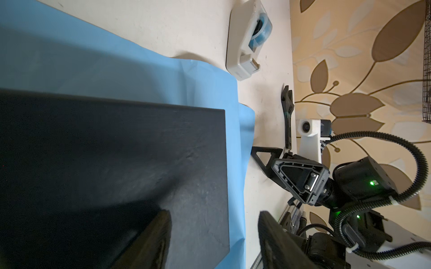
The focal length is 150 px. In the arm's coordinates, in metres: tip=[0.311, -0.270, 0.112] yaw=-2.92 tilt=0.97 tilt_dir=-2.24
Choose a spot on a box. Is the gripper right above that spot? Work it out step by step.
Box: pixel (116, 163)
Going straight down, the gripper lands at: (189, 209)
Error right in the image ≈ -0.048 m
Error up in the image ≈ 0.036 m
Image right, in the arm's axes = (cos(yaw), sin(yaw)) = (cos(-2.92), sin(-2.92)) = (-0.976, -0.220)
Image up, in the arm's axes = (-sin(yaw), cos(yaw)) = (0.220, -0.976)
Move = error right × image right + error up × image up = -0.048 × (-0.976, -0.220) + 0.036 × (0.220, -0.976) = (0.055, -0.025) m
Goal = tip + move = (0.311, -0.270) + (0.055, -0.025) = (0.366, -0.295) m
Length of the move = √(0.055² + (-0.025)²) = 0.060 m
Lined up (within 0.02 m)? 0.060 ≥ 0.02, so no
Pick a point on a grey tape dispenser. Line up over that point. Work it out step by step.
Grey tape dispenser: pixel (247, 42)
Going straight down, the gripper lands at: (189, 209)
Error right in the image ≈ 0.142 m
Error up in the image ≈ 0.206 m
Image right, in the arm's axes = (cos(yaw), sin(yaw)) = (cos(-2.92), sin(-2.92)) = (-0.976, -0.220)
Image up, in the arm's axes = (-sin(yaw), cos(yaw)) = (0.220, -0.976)
Move = error right × image right + error up × image up = 0.142 × (-0.976, -0.220) + 0.206 × (0.220, -0.976) = (-0.093, -0.232) m
Goal = tip + move = (0.311, -0.270) + (-0.093, -0.232) = (0.218, -0.502) m
Length of the move = √((-0.093)² + (-0.232)²) = 0.250 m
Lined up to begin with (within 0.02 m)? 0.250 ≥ 0.02, so no
